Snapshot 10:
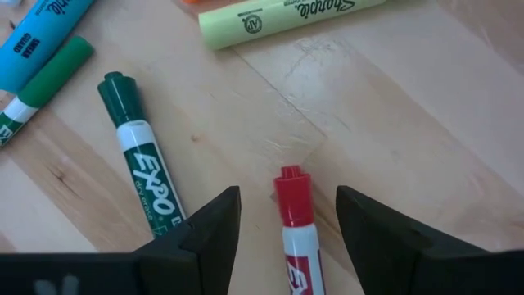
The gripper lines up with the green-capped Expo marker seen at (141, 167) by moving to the left.
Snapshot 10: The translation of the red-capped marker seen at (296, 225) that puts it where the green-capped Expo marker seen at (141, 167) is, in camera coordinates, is 0.075 m left, 0.026 m up and 0.006 m forward.
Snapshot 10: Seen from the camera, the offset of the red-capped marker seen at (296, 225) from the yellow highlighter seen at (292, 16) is 0.002 m right, 0.098 m down and 0.004 m back.
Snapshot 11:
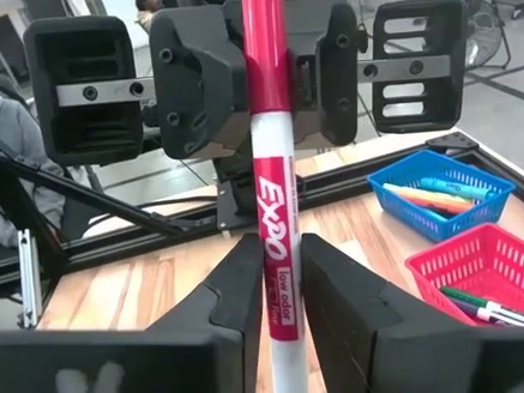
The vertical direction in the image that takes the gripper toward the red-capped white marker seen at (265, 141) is up.
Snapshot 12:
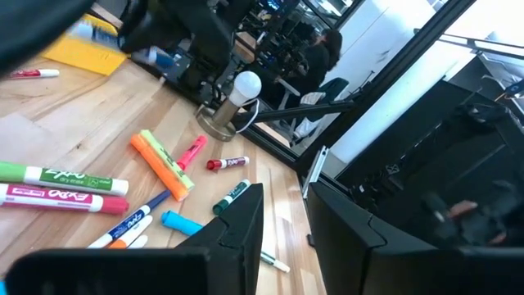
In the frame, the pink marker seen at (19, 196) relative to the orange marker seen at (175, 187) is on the left.
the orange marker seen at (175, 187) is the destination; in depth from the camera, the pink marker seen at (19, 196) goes farther
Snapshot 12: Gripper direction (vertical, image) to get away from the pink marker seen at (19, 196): up.
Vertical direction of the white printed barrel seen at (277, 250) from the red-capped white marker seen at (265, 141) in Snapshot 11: down
